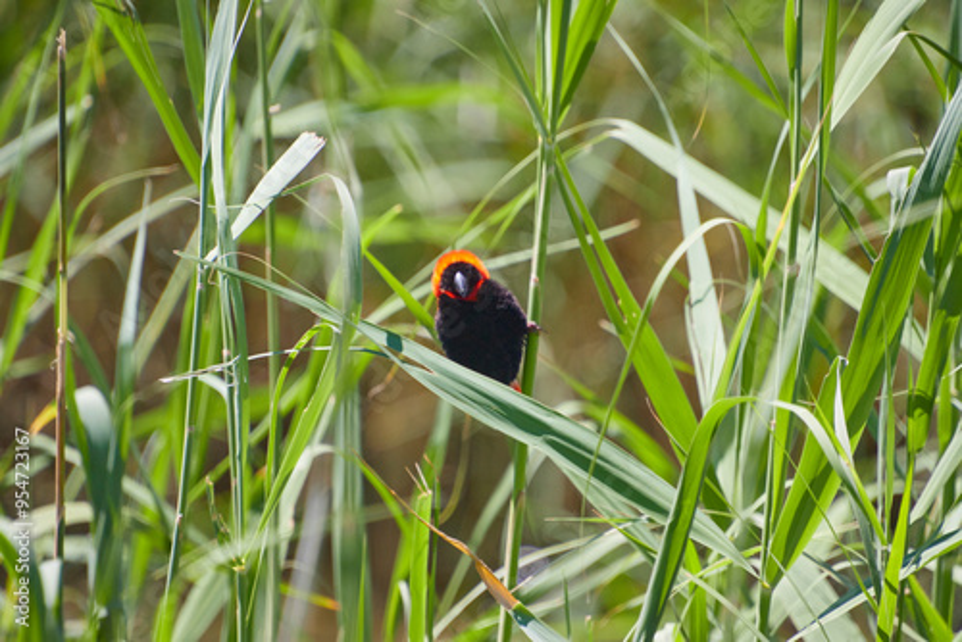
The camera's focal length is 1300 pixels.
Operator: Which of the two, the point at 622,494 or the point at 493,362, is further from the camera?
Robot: The point at 493,362
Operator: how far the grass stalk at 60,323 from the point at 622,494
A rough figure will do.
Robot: About 14in
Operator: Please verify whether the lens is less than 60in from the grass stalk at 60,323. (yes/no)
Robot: Yes
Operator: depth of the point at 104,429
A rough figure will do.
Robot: About 33in
